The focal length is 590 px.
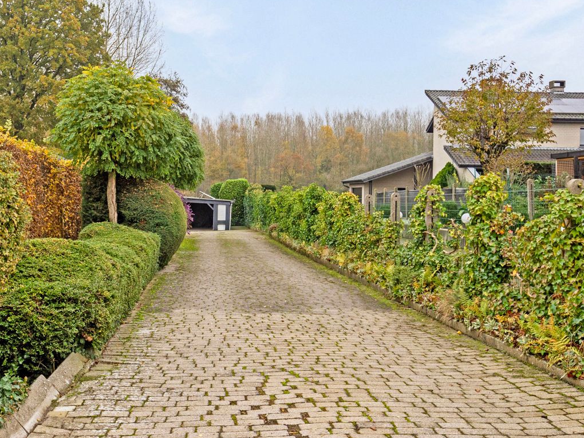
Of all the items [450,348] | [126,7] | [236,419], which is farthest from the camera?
[126,7]

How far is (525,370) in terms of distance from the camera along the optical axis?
6680 mm

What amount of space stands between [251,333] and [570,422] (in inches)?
158

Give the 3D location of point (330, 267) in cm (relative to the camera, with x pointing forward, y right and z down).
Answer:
(1699, 95, 134)

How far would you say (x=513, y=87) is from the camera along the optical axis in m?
27.5

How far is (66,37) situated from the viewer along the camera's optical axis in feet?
87.4

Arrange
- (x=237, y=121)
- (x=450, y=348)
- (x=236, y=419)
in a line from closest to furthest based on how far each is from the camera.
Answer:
(x=236, y=419)
(x=450, y=348)
(x=237, y=121)

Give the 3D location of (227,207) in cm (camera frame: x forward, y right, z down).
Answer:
(3917, -450, -79)

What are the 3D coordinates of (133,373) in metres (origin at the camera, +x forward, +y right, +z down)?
(5.89, -1.63, 1.58)

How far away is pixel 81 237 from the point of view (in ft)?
37.8

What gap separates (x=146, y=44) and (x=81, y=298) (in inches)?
1067

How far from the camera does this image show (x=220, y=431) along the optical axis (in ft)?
14.6

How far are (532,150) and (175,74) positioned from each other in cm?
2123

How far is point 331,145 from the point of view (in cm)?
6027

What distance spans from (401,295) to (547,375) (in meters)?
4.71

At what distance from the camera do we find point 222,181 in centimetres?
5312

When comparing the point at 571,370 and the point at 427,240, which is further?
the point at 427,240

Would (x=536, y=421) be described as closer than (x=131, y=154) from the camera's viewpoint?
Yes

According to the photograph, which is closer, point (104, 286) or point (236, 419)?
point (236, 419)

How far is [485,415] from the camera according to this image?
5.14 metres

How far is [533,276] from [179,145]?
1030 cm

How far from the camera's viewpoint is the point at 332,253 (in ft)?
55.8

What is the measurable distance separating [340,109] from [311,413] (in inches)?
2509
